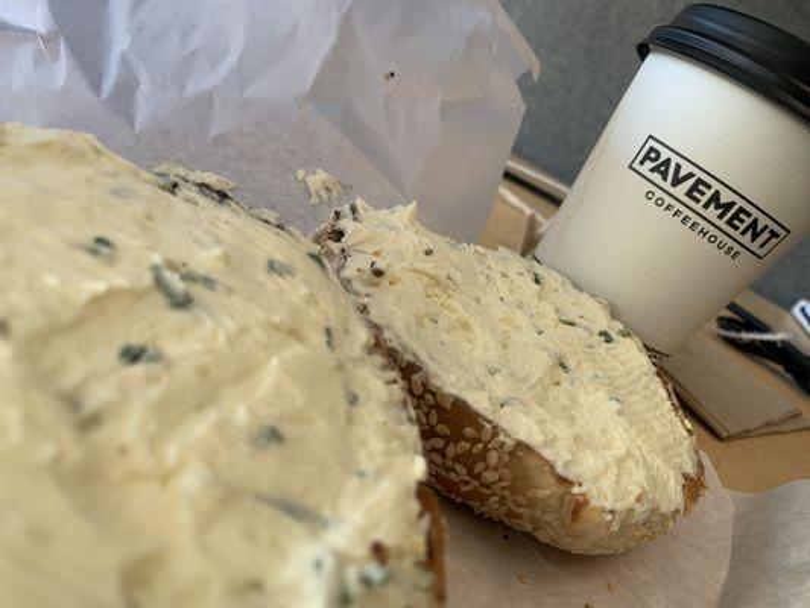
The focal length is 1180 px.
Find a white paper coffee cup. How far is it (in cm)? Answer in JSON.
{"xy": [686, 184], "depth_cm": 31.3}
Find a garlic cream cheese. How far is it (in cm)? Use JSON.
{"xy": [523, 356], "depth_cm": 27.6}
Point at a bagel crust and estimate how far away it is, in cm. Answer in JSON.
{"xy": [480, 426], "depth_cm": 25.8}
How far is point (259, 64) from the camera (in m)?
0.312
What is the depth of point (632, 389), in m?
0.291
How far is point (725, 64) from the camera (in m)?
0.297
